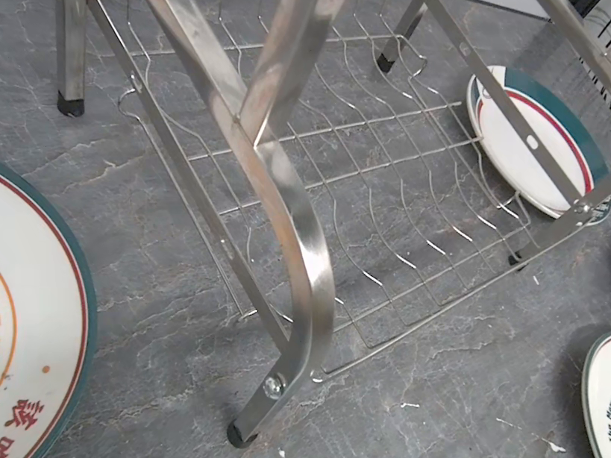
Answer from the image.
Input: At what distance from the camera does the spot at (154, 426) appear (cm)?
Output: 25.9 centimetres.
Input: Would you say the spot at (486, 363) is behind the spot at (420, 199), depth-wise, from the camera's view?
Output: No.
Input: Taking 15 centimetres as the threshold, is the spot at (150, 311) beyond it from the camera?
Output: Yes.
